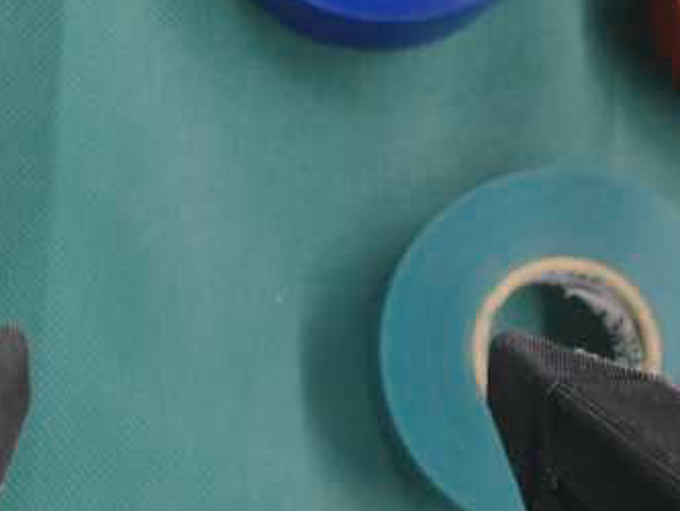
1. i need the depth for pixel 33,50
I need it in centimetres. Return JSON.
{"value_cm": 26.8}
2. What's the distance to the teal tape at 444,338 from the camera position, in centimetres? Return JSON.
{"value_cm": 25.4}
3. How far is pixel 33,191 from me, looking through this camera, in centimetres? Return JSON.
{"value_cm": 26.3}
4. Pixel 121,364 is less than 40 cm from camera, true? Return JSON.
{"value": true}
5. Report the depth value at pixel 501,295. I need it in centimetres. Return JSON.
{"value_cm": 25.7}
